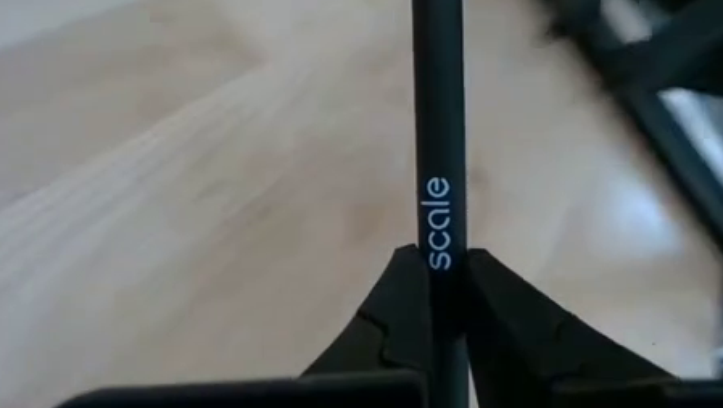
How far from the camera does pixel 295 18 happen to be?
26.5 cm

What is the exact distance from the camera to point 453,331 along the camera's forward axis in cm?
9.3

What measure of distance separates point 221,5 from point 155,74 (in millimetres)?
53

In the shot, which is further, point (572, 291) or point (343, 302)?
point (572, 291)

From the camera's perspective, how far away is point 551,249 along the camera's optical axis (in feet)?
1.055

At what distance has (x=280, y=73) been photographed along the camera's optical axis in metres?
0.248

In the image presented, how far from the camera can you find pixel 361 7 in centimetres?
29.7

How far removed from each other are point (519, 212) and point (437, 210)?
23.1 cm

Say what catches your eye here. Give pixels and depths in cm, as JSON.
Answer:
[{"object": "thin black pen", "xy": [435, 74], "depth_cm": 9.7}]

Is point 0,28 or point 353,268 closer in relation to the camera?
point 0,28

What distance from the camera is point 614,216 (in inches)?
14.95

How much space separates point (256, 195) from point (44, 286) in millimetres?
80

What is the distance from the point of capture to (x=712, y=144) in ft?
1.706

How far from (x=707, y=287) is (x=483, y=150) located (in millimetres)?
272

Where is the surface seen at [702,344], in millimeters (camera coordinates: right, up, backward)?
(266, -110, -391)

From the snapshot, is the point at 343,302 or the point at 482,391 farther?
the point at 343,302

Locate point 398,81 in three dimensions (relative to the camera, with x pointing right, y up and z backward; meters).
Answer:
(0.021, 0.070, -0.293)

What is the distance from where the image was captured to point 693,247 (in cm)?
44.0
